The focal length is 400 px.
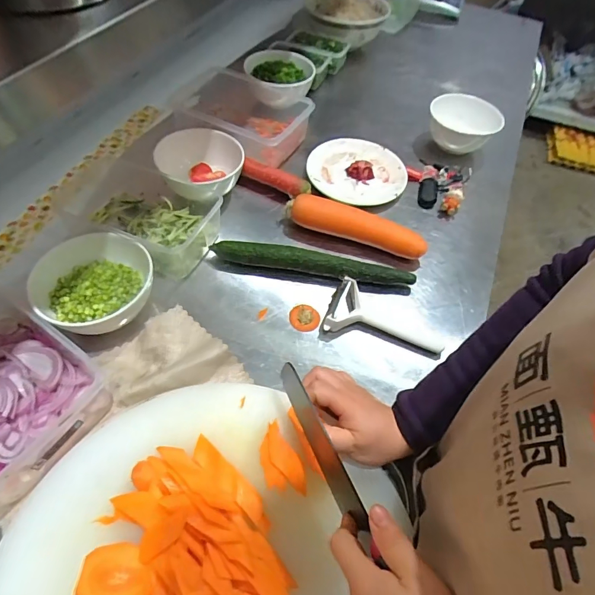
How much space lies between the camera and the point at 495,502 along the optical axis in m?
0.20

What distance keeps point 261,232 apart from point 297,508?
1.321 ft

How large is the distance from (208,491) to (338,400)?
5.80 inches

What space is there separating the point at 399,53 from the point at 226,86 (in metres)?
0.55

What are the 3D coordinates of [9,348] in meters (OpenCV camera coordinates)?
(-0.327, 0.058, 0.453)

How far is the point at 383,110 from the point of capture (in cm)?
89.6

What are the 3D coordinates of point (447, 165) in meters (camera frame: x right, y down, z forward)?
(0.274, -0.242, 0.730)

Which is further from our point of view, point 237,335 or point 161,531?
point 237,335

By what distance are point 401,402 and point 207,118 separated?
54.3cm

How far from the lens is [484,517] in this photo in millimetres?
207

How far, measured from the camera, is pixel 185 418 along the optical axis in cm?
42.2

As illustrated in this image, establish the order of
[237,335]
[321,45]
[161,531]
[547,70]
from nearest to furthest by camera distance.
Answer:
[161,531], [237,335], [321,45], [547,70]

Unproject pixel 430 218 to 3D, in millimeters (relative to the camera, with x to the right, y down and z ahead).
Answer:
(225, -134, 675)

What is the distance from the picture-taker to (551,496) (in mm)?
168

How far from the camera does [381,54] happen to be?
103.1cm

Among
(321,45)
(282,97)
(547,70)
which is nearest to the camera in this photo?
(282,97)

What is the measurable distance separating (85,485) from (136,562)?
0.10 metres

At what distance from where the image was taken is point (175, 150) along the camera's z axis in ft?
2.13

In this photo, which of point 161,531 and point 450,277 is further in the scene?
point 450,277

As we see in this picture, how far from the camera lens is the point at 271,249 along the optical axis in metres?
0.57

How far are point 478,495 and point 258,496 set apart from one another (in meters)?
0.23

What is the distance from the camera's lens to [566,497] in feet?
0.53

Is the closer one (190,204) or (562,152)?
(190,204)
